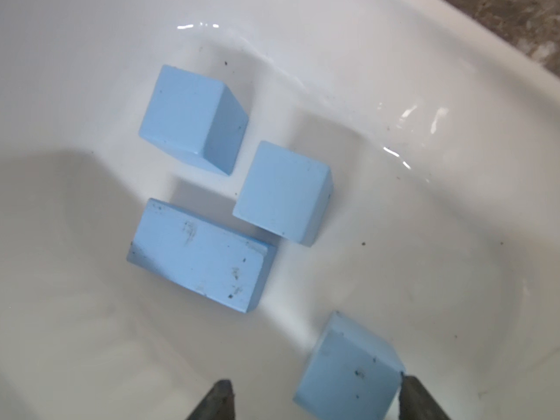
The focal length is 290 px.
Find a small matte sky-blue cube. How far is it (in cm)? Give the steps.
Pixel: (350, 382)
Opposite edges: (310, 358), (391, 401)
Span in the image = √((391 − 310)² + (401 − 358)²) = 92 px
Real span ≈ 3.1 cm
Distance from the camera = focal length × real span / span in the image = 290 × 3.1 / 92 = 9.8 cm
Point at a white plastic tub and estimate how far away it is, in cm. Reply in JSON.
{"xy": [63, 357], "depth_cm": 10.3}
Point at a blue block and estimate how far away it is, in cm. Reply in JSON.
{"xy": [214, 261], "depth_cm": 12.8}
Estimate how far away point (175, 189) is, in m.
0.149
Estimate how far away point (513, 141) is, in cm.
8.7
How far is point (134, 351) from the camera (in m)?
0.125
